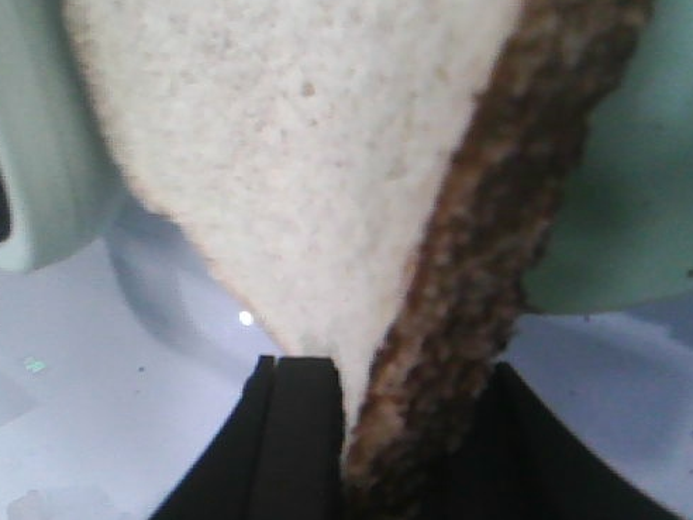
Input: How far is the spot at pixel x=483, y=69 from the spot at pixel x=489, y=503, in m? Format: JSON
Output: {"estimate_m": 0.051}
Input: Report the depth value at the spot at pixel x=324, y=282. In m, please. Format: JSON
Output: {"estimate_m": 0.121}
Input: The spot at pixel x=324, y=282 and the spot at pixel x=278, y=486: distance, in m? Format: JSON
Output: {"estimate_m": 0.045}
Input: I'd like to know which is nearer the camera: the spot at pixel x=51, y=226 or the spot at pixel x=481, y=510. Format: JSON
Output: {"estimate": "spot at pixel x=481, y=510"}
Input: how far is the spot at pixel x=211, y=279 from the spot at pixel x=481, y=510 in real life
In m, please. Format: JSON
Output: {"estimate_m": 0.168}
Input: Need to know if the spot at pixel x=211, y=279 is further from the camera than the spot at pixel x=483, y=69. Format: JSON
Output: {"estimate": true}
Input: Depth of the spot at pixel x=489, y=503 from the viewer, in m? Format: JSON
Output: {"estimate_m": 0.082}
